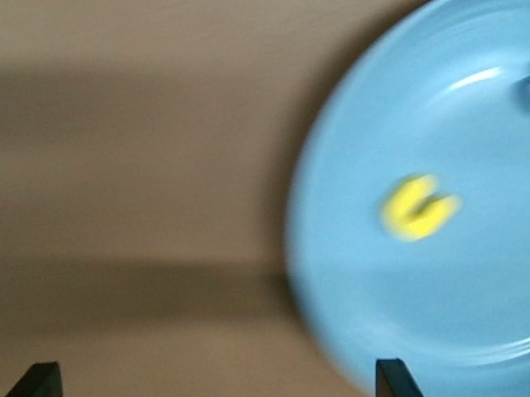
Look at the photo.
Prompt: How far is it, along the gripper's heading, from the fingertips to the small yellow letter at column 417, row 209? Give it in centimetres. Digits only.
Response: 6.9

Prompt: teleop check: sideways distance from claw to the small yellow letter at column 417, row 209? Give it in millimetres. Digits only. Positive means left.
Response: -82

